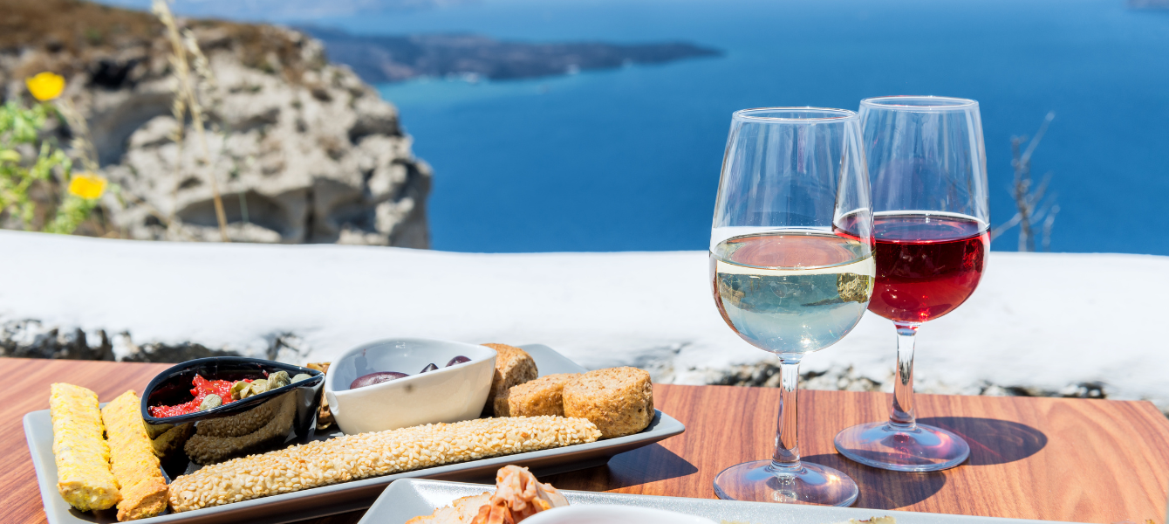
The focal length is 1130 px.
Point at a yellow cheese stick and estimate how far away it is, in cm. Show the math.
Pixel: (81, 449)
Endpoints: (65, 383), (95, 509)
Apparent span = sqrt((95 - 65)^2 + (509 - 383)^2) = 130 px
Actual span: about 5.6 cm
Depth = focal length * actual span / apparent span = 1130 * 5.6 / 130 = 48.7 cm
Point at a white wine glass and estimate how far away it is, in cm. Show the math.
Pixel: (791, 269)
Endpoints: (784, 500), (795, 107)
Apparent span = sqrt((795 - 784)^2 + (500 - 107)^2) = 393 px
Actual span: about 16.4 cm
Depth = focal length * actual span / apparent span = 1130 * 16.4 / 393 = 47.2 cm
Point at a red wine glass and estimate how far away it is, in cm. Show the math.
Pixel: (920, 254)
Endpoints: (903, 468), (931, 99)
Apparent span = sqrt((931 - 903)^2 + (468 - 99)^2) = 370 px
Actual span: about 16.9 cm
Depth = focal length * actual span / apparent span = 1130 * 16.9 / 370 = 51.6 cm
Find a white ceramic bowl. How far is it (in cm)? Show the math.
Pixel: (409, 389)
Endpoints: (325, 396), (494, 373)
Apparent span = sqrt((494 - 325)^2 + (396 - 373)^2) = 171 px
Actual span: about 8.1 cm
Depth = focal length * actual span / apparent span = 1130 * 8.1 / 171 = 53.5 cm
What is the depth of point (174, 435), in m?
0.50
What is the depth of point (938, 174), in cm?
51.9
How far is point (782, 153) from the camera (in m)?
0.47
